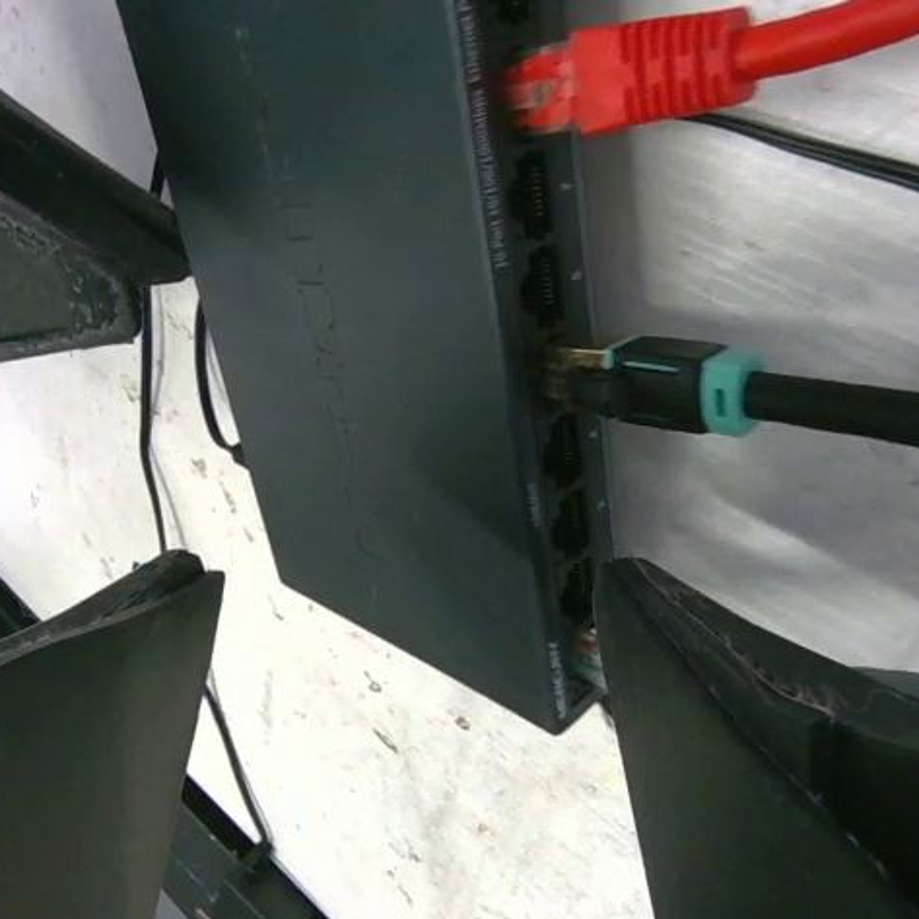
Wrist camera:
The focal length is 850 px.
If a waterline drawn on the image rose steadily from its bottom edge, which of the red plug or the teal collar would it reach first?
The teal collar
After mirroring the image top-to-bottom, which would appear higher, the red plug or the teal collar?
The teal collar
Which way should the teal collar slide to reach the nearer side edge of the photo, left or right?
Right
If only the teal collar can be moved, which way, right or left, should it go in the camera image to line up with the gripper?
Left
